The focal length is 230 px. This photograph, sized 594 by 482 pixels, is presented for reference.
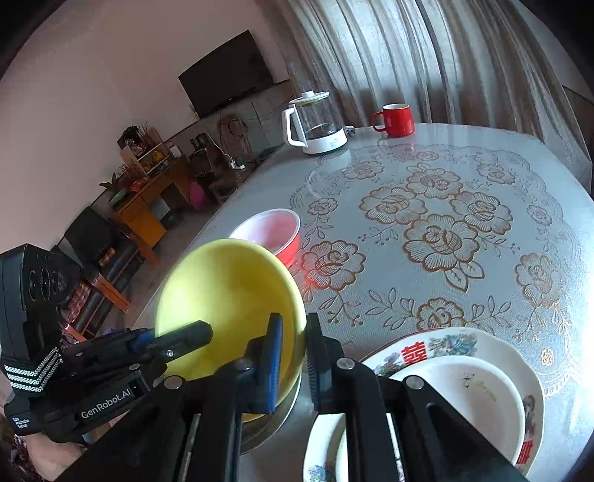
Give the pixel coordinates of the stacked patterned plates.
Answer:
[482, 356]

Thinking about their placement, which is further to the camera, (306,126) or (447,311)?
(306,126)

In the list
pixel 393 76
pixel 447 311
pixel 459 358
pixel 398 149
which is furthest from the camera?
pixel 393 76

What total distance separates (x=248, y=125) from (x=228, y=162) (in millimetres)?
495

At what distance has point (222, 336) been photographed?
0.157m

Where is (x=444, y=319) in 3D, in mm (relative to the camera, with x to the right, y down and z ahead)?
(161, 64, 196)

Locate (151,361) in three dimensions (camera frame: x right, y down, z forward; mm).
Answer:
(-87, 63, 111)

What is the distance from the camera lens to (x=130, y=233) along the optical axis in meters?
2.113

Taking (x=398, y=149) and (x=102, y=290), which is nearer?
(x=398, y=149)

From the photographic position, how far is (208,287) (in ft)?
0.528

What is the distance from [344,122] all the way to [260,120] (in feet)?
2.702

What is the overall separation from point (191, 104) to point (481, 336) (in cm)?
284.9

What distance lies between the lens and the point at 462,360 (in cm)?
13.0

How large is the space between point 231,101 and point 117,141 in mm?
1727

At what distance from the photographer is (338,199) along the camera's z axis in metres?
0.409

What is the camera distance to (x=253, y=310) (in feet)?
0.506

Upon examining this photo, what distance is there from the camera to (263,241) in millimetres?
373

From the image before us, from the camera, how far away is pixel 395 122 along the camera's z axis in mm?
503
